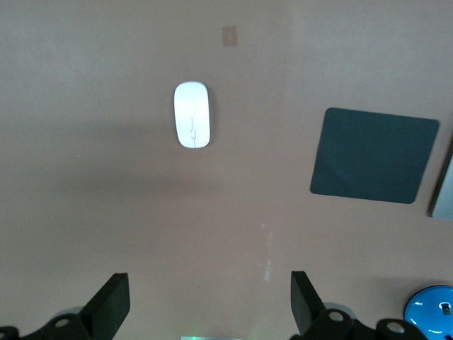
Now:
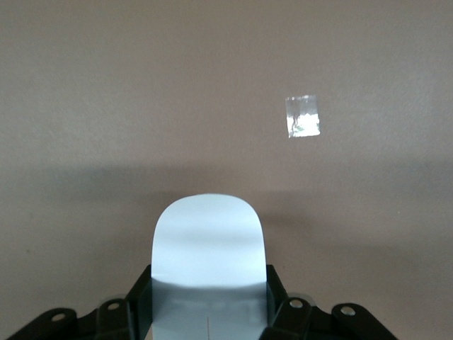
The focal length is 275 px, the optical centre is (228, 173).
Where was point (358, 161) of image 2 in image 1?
[254, 57]
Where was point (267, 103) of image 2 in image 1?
[212, 28]
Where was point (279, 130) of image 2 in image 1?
[218, 41]
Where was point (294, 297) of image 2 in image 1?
on the gripper
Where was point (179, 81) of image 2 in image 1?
[170, 15]
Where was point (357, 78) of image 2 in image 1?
[253, 16]
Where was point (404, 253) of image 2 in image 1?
[274, 102]
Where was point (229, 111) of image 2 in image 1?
[194, 31]
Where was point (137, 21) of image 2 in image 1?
out of view
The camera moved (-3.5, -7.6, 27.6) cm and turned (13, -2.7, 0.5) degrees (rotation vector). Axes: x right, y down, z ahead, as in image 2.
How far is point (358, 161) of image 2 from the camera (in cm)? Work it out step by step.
In image 1: (254, 57)
Lens distortion: small
Without the rotation = (254, 57) rotated by (-13, 2.7, -0.5) degrees = (264, 124)
Parallax in x = 264 - 358 = -94 px
Pixels from centre = 264 - 228 = 36 px
Depth = (focal length * move right - pixels from centre * move ahead) / parallax = (275 * (-3.5) - 36 * 27.6) / (-94) = (-962.5 - 993.6) / (-94) = -1956.1 / (-94) = 20.8 cm
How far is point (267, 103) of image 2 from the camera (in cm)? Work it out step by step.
In image 1: (212, 28)
Lens distortion: small
Without the rotation = (212, 28) rotated by (-13, 2.7, -0.5) degrees = (225, 101)
Parallax in x = 225 - 267 = -42 px
Pixels from centre = 225 - 228 = -3 px
Depth = (focal length * move right - pixels from centre * move ahead) / parallax = (275 * (-3.5) - (-3) * 27.6) / (-42) = (-962.5 - (-82.8)) / (-42) = -879.7 / (-42) = 20.9 cm
